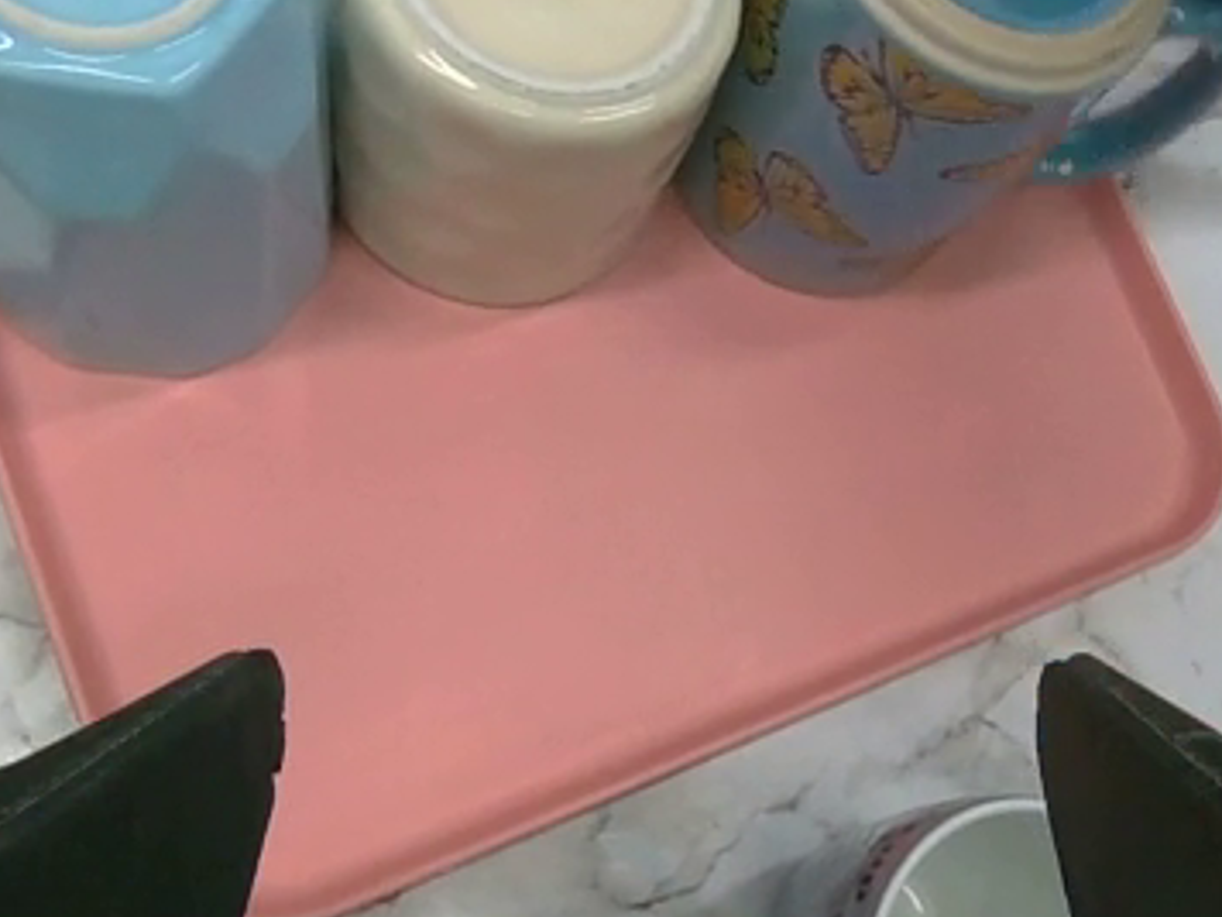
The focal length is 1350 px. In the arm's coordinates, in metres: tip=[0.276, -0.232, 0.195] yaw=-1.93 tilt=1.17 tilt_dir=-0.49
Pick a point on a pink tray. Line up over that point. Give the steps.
Pink tray: at (578, 544)
Going straight down, the gripper lands at: (462, 800)
Error right in the image ≈ 0.026 m
Error up in the image ≈ 0.062 m
Image right, in the arm's axes = (cos(yaw), sin(yaw)) = (cos(-1.93), sin(-1.93)) = (-0.352, -0.936)
Image up, in the arm's axes = (-sin(yaw), cos(yaw)) = (0.936, -0.352)
Move = error right × image right + error up × image up = 0.026 × (-0.352, -0.936) + 0.062 × (0.936, -0.352) = (0.049, -0.046) m
New position = tip + move = (0.276, -0.232) + (0.049, -0.046) = (0.325, -0.278) m
Distance to move = √(0.049² + (-0.046)²) = 0.067 m
Lined up to begin with (within 0.02 m)? 0.067 ≥ 0.02, so no
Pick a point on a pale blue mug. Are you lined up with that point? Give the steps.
Pale blue mug: at (97, 5)
Going straight down, the gripper lands at: (462, 800)
Error right in the image ≈ -0.077 m
Error up in the image ≈ 0.117 m
Image right, in the arm's axes = (cos(yaw), sin(yaw)) = (cos(-1.93), sin(-1.93)) = (-0.352, -0.936)
Image up, in the arm's axes = (-sin(yaw), cos(yaw)) = (0.936, -0.352)
Move = error right × image right + error up × image up = -0.077 × (-0.352, -0.936) + 0.117 × (0.936, -0.352) = (0.137, 0.031) m
New position = tip + move = (0.276, -0.232) + (0.137, 0.031) = (0.413, -0.201) m
Distance to move = √(0.137² + 0.031²) = 0.140 m
Lined up (within 0.02 m)? 0.140 ≥ 0.02, so no
